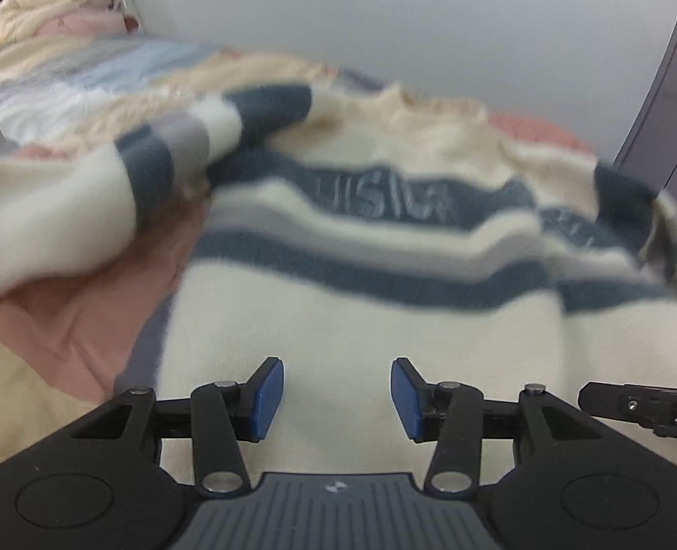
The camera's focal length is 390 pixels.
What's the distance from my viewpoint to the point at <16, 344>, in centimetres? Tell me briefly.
From the viewpoint of this photo, the point at <16, 344> is 15.5 cm away.
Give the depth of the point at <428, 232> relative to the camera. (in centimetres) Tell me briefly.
The distance from the camera to the point at <428, 232> is 30.1 cm.
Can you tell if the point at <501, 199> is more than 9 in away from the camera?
Yes.
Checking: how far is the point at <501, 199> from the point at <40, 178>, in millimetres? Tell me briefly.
The distance separating the point at <501, 199> and the point at <40, 178> is roughly 396 mm.
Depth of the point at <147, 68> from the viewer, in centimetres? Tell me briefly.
The point at <147, 68> sits 51.0 cm from the camera.
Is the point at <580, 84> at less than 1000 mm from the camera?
No.
